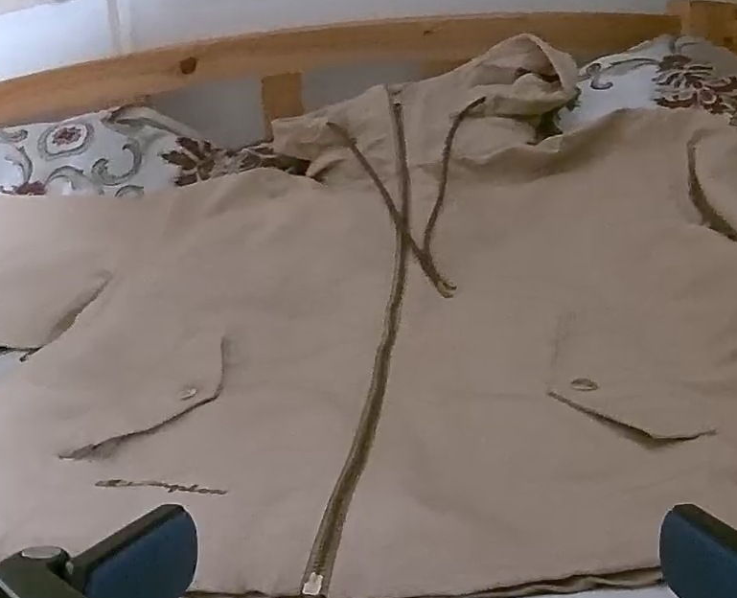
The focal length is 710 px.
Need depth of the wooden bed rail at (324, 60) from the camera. 0.803m
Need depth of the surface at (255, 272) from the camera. 0.591m
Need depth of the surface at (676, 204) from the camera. 0.505m
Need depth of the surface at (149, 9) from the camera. 0.829m
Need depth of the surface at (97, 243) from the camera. 0.631m
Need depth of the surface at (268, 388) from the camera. 0.442m
